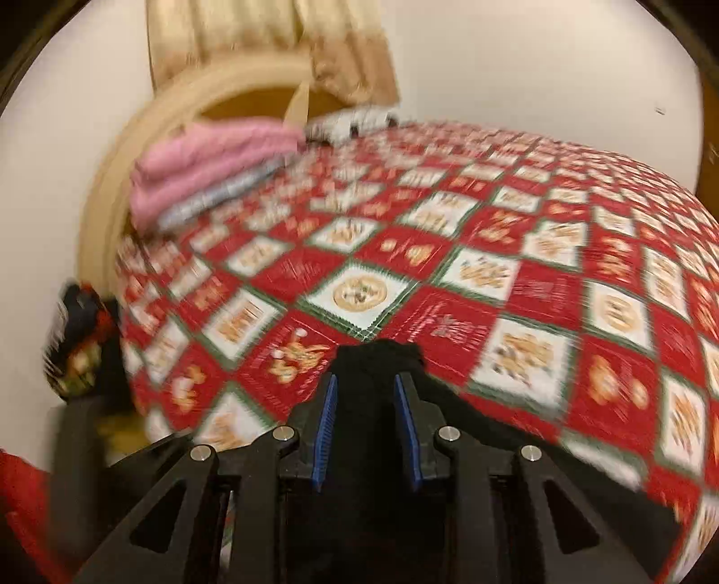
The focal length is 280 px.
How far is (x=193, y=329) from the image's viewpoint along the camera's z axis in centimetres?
30.2

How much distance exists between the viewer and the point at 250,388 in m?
0.227

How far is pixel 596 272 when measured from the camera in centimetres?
24.3

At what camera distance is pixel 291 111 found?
1056mm

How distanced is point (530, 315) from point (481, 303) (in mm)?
51

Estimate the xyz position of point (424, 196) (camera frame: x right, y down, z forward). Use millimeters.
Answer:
(109, -197, 446)

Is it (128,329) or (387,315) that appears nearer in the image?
(387,315)

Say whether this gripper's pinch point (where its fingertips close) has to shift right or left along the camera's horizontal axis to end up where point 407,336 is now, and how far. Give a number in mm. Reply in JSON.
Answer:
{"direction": "right", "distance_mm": 38}

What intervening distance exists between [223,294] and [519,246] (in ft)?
1.290

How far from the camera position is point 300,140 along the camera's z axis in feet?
2.611

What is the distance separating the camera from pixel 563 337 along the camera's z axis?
19.9 centimetres

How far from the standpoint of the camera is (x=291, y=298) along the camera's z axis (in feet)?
0.967

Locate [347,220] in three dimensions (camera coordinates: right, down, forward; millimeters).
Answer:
(-24, -138, 416)

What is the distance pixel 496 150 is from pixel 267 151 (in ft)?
2.262

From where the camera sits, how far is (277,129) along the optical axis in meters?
0.713

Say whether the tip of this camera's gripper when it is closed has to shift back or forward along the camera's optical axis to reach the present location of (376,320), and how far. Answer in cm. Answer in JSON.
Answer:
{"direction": "forward", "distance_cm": 12.6}

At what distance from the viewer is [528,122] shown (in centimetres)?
141.0

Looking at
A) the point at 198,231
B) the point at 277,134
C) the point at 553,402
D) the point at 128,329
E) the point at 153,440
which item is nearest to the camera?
the point at 553,402

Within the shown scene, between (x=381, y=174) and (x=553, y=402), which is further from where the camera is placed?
(x=381, y=174)

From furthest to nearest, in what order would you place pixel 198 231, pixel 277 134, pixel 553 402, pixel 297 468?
pixel 277 134 > pixel 198 231 > pixel 553 402 > pixel 297 468

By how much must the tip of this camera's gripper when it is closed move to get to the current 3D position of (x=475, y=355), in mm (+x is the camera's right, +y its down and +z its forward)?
(92, 2, 84)

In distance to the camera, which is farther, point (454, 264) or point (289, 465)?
point (454, 264)

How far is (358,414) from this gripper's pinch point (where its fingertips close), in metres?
0.026

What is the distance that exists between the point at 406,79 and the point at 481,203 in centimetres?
193.2

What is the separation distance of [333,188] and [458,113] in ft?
6.200

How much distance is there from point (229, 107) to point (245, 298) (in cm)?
106.1

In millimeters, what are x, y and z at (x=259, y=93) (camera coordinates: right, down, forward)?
(-456, -960, 890)
